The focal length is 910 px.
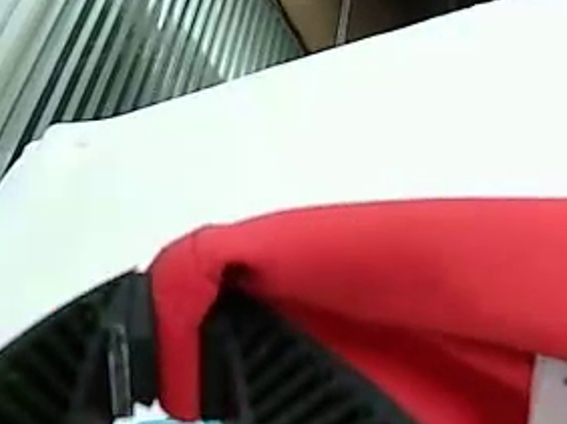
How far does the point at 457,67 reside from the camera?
1.951ft

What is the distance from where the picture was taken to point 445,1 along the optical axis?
202.1cm

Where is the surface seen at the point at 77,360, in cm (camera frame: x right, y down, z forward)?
(-2.5, 1.8, 11.1)

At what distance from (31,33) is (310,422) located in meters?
0.89

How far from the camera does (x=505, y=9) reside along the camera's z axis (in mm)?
613

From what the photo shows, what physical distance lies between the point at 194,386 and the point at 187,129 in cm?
56.7

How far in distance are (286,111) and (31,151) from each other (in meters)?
0.25

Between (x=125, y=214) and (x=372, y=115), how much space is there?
0.624ft

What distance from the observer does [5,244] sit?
692mm

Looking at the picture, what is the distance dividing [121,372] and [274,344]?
2.1 cm

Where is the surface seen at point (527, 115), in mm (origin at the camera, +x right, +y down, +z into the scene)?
(142, -57, 539)

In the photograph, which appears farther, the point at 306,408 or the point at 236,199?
the point at 236,199

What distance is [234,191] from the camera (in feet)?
2.00

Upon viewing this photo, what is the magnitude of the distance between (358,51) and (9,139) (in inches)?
14.88

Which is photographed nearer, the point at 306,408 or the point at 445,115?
the point at 306,408

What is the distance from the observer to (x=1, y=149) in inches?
33.15

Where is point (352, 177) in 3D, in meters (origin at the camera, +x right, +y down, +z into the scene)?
(0.043, -0.021, 0.569)

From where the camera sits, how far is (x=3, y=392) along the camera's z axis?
102 mm

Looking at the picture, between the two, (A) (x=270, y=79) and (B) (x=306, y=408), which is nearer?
(B) (x=306, y=408)

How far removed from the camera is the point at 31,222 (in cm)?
69.6

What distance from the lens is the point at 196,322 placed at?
12.8cm
